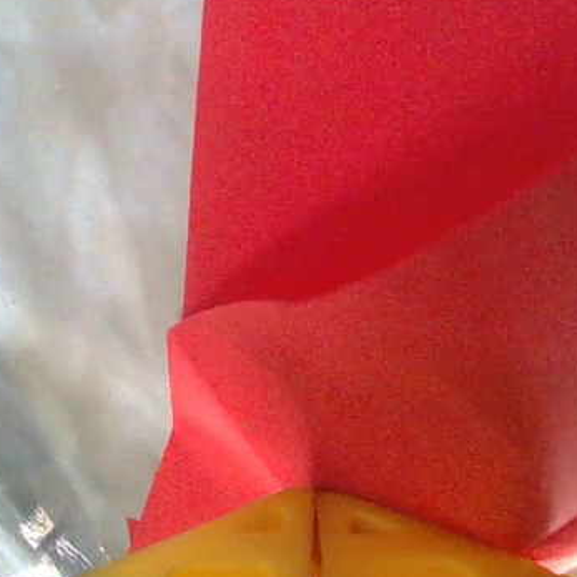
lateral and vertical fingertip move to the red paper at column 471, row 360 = Right 1 centimetre / up 4 centimetres.
